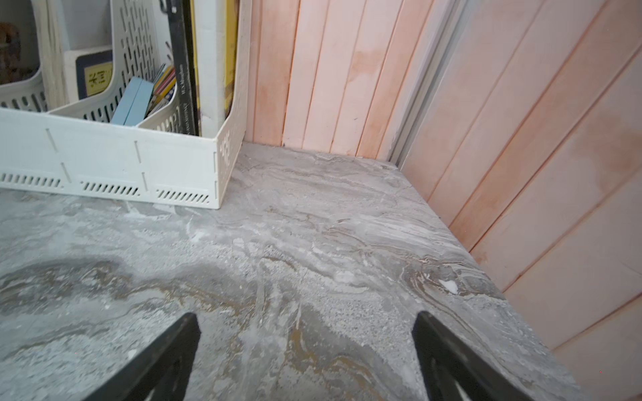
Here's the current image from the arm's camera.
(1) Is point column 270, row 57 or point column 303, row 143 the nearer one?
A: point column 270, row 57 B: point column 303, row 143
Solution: A
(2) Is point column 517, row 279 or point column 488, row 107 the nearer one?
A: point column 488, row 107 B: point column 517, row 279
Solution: B
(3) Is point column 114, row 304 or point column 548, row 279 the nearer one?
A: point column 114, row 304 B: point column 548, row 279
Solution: A
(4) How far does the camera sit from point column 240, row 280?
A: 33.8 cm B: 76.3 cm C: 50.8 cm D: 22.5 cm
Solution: D
